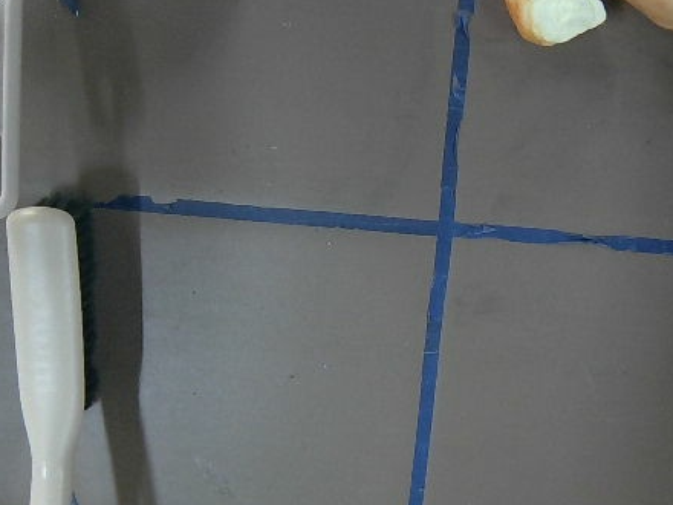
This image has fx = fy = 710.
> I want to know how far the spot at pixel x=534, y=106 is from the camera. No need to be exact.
44cm.
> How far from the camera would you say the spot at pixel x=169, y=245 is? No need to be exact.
48cm.
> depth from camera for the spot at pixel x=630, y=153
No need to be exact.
45cm.
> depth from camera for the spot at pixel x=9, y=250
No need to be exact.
43cm.
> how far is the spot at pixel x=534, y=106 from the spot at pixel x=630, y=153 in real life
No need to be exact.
7cm.
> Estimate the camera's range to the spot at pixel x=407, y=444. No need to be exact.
49cm.
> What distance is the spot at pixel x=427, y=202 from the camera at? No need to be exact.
46cm.
